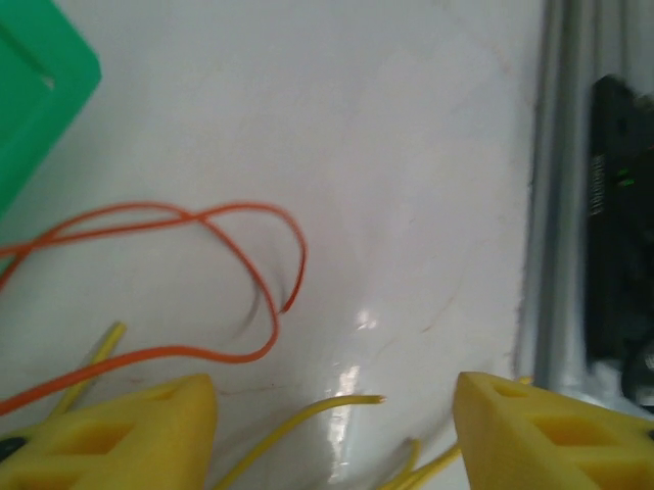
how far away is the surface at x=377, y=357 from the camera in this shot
14.5 cm
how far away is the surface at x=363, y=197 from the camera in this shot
16.6 cm
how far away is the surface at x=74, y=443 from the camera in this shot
6.7 cm
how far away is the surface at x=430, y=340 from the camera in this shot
15.6 cm
